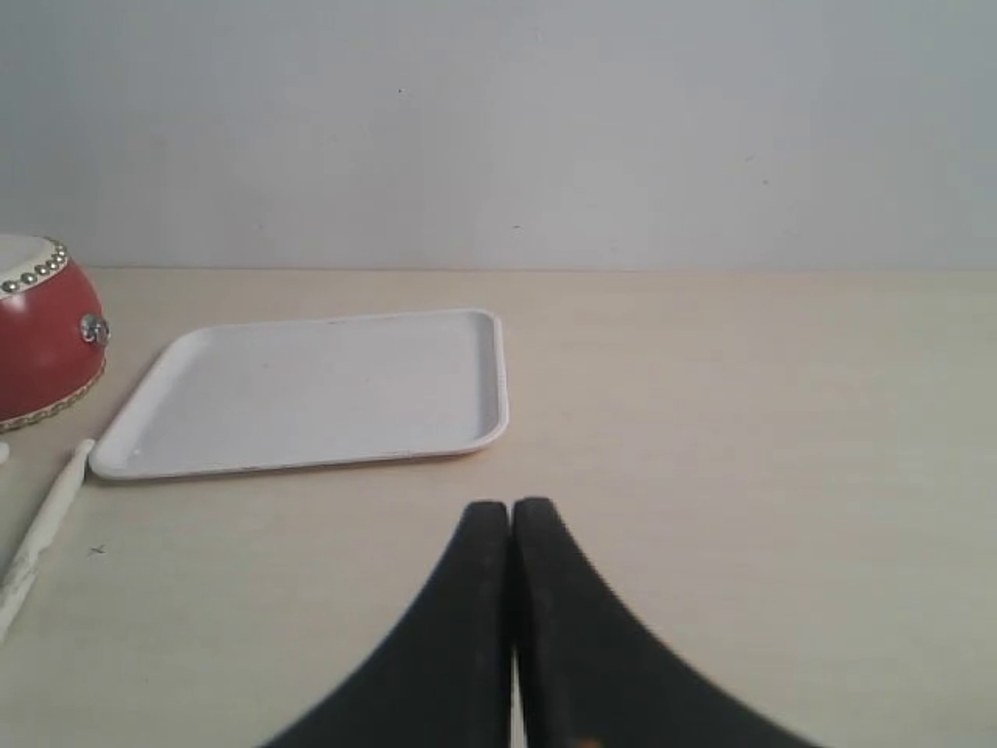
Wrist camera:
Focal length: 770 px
**How far is the drumstick located at (x=39, y=536) in front of your fingers, counting only the gripper's forward direction? Report lengths in centimeters. No need to be exact.**
27 cm

**How far is the drumstick located at (x=39, y=536) laterally from where the fingertips are? Report lengths in centimeters. No need to be exact.**
left 26 cm

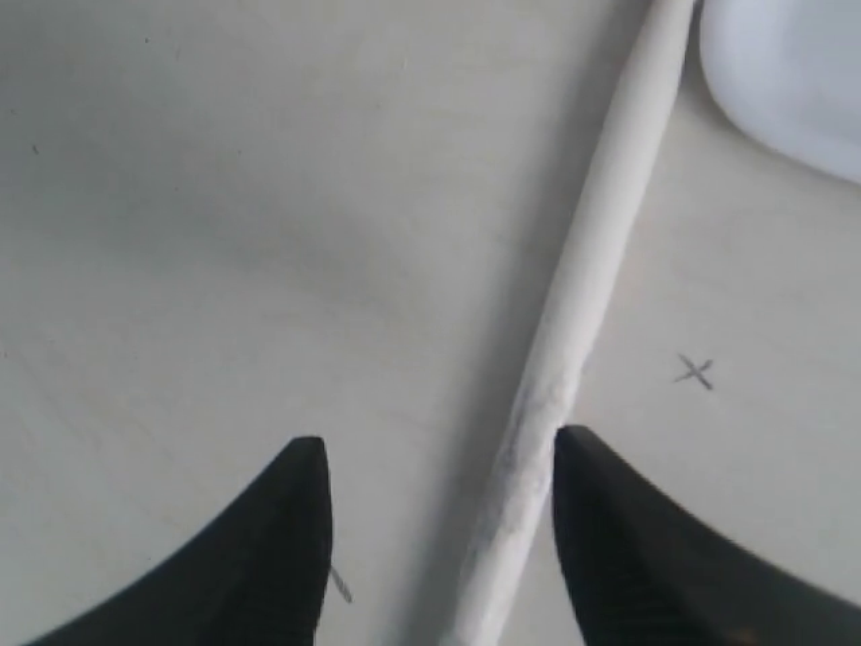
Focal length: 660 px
**How far is the white tray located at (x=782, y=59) in front of your fingers, counting only the gripper's forward direction? Report lengths in centimeters. No need to be exact.**
6 cm

**How far is the white tray laterally from where the fingertips are? Report lengths in centimeters. No need to be exact.**
right 8 cm

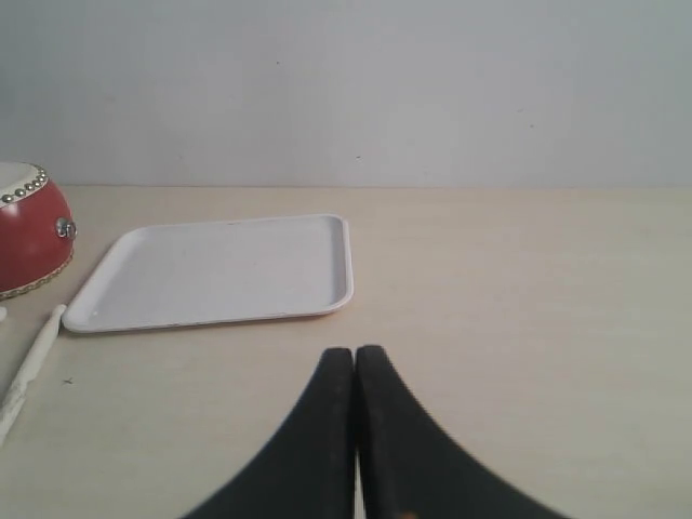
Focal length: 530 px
**How far is the drumstick located at (x=29, y=362) in front of your fingers, counting only the gripper's forward direction? Report lengths in centimeters. No need to be exact.**
28 cm

**How far is the drumstick located at (x=29, y=362) laterally from where the fingertips are? Report lengths in centimeters. No need to be exact.**
left 26 cm

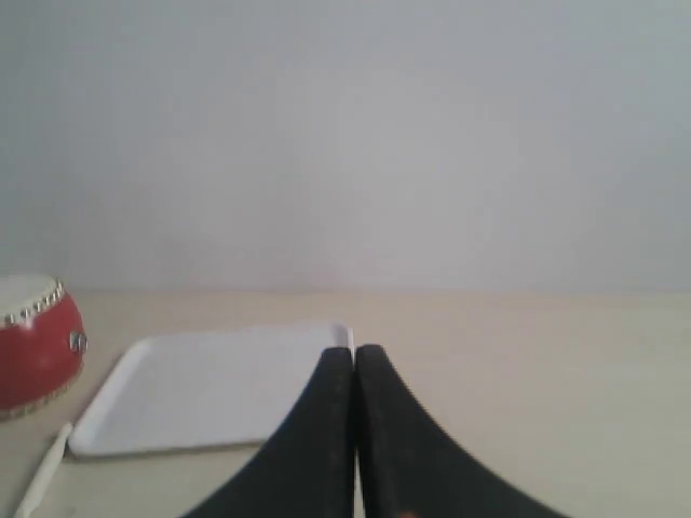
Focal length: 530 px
**How far is the drumstick in front of your fingers, counting only the gripper's forward direction? Report lengths in centimeters. No need to be exact.**
24 cm

**How far is the drumstick laterally from where the fingertips are? Report lengths in centimeters. No need to be exact.**
left 25 cm

